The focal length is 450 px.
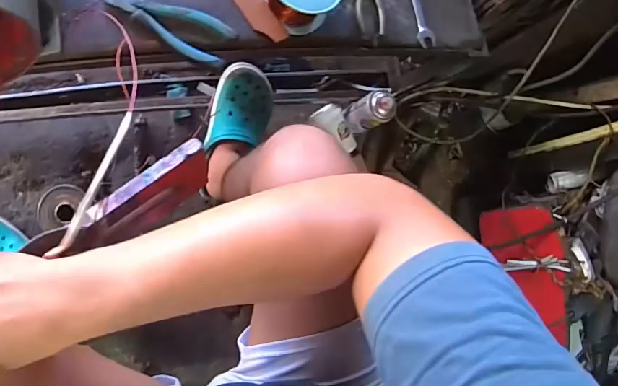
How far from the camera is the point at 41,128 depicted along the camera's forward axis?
2.576 ft

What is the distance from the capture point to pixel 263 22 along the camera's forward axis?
0.554 meters

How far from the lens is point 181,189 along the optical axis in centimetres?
39.0

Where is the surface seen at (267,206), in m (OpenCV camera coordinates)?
(-0.028, 0.009, 0.298)

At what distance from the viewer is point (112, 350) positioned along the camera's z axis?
2.655ft

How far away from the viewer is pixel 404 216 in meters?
0.315

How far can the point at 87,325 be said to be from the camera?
25.8cm

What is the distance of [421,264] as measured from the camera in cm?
28.8

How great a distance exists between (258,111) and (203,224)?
1.862 feet

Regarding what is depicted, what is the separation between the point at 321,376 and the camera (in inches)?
17.65

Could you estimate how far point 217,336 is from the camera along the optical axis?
0.859m

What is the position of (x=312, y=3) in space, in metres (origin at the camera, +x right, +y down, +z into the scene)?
(0.013, -0.234, 0.521)

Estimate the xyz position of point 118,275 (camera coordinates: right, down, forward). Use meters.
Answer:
(-0.116, 0.054, 0.257)

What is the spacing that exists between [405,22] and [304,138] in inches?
13.02
